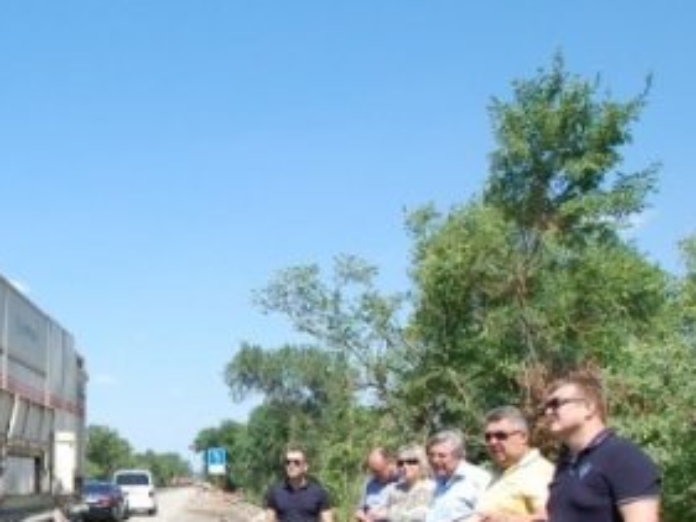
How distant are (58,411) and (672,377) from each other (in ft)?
26.3

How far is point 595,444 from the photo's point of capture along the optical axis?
4.31m

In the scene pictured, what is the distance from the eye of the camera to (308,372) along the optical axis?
201 ft

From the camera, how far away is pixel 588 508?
4.23m

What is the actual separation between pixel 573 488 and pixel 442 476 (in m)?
2.19

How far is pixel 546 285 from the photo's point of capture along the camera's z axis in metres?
20.2

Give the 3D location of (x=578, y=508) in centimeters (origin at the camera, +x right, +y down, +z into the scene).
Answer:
(88, 98, 427)

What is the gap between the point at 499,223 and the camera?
21.4 metres

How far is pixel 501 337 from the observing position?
20.0 metres

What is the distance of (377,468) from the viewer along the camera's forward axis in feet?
25.8

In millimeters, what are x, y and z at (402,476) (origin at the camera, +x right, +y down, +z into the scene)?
(367, 1527, 7425)

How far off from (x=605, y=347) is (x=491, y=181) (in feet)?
25.1

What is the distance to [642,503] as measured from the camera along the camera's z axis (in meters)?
4.04

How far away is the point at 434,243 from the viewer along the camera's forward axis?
21.0 metres

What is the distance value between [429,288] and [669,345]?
10.3m

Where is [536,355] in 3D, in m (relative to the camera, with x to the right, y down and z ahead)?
(3.19, 1.73, 19.40)

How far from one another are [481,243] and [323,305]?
5936mm
